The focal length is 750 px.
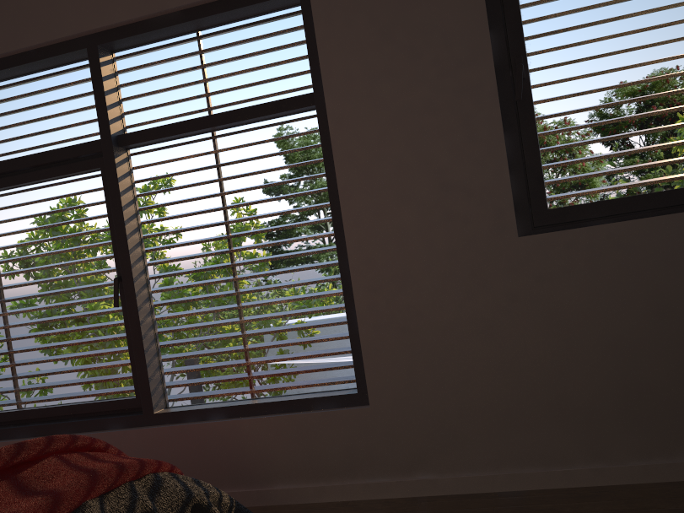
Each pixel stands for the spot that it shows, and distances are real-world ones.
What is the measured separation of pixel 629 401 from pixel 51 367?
112 inches

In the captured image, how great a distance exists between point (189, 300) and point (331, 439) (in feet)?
3.29

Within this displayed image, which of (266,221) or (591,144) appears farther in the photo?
(266,221)

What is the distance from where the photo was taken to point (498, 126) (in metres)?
3.15

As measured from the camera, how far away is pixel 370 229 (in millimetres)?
3293

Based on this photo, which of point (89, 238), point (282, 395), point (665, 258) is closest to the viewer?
point (665, 258)

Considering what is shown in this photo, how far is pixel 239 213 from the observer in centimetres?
363

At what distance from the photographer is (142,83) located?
3744 mm

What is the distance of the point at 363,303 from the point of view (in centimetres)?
330

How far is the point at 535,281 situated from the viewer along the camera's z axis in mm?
3123

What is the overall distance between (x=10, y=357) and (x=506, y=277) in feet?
8.70

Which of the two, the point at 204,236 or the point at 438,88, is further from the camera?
the point at 204,236

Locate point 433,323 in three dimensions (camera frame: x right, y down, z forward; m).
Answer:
(0.39, 0.29, 3.23)

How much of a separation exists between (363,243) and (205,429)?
117cm

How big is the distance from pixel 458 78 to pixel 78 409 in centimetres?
249

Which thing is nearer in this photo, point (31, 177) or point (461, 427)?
point (461, 427)

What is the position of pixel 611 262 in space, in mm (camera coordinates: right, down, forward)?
(1087, 27, 3050)

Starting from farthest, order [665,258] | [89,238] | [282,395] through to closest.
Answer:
[89,238], [282,395], [665,258]

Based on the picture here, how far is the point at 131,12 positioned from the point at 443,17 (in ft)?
4.82

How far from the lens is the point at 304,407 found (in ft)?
11.3

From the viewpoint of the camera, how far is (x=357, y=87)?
10.8ft

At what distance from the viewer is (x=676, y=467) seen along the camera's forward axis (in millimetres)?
2984

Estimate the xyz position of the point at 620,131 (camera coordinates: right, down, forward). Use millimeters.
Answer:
(1134, -509, 3109)
